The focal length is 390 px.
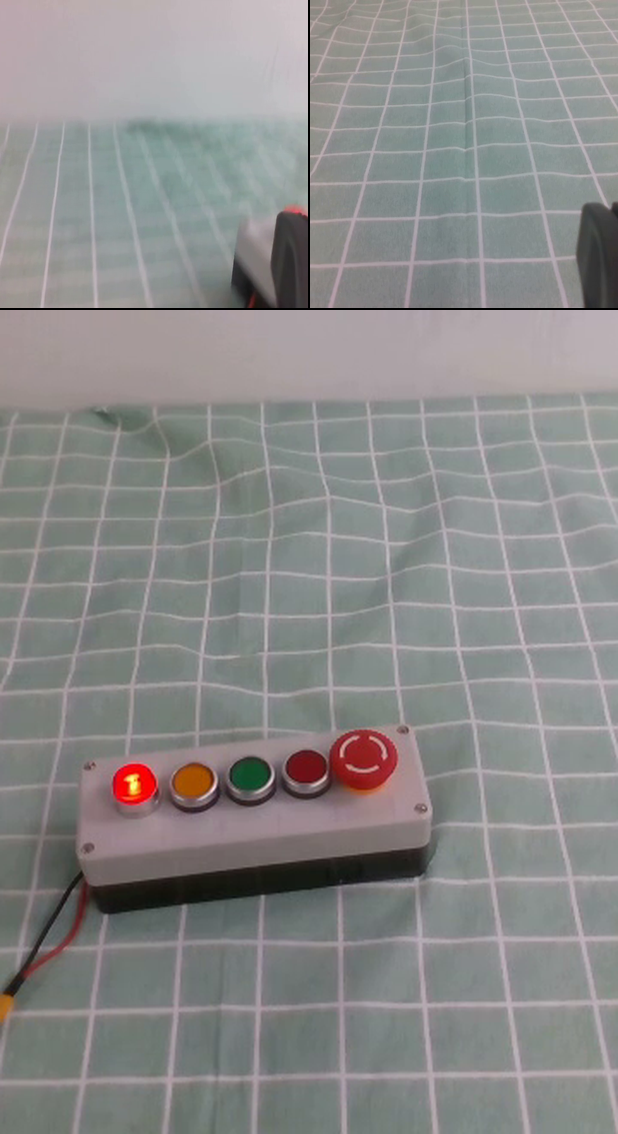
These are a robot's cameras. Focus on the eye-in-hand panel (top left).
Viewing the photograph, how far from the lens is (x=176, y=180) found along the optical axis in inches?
22.61

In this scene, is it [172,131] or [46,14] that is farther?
[172,131]

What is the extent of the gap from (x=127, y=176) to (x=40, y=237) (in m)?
0.177

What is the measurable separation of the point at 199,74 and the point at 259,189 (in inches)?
12.46

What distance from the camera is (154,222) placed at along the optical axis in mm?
473

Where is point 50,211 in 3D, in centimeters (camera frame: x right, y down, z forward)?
(-13.1, 7.3, 49.5)

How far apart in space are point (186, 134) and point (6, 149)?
32.7 cm

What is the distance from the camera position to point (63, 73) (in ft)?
2.420

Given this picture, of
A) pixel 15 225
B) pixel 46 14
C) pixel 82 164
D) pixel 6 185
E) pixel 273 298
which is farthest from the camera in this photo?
pixel 46 14

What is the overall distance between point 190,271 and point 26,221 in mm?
209

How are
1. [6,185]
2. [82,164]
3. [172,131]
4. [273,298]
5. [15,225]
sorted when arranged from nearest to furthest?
[273,298] < [15,225] < [6,185] < [82,164] < [172,131]

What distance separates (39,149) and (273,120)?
484 millimetres

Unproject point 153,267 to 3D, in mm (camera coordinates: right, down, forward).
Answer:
(0, 118, 400)

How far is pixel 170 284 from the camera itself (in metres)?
0.379

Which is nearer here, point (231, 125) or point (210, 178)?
point (210, 178)

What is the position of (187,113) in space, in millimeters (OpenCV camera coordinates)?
(70, -85, 812)

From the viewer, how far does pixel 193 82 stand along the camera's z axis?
0.787 metres

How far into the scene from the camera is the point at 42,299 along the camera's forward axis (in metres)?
0.362

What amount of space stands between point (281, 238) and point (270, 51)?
743mm

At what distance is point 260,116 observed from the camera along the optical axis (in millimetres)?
839

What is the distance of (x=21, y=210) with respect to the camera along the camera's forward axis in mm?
495

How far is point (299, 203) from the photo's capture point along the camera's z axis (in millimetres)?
521

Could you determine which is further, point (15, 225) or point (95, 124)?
point (95, 124)
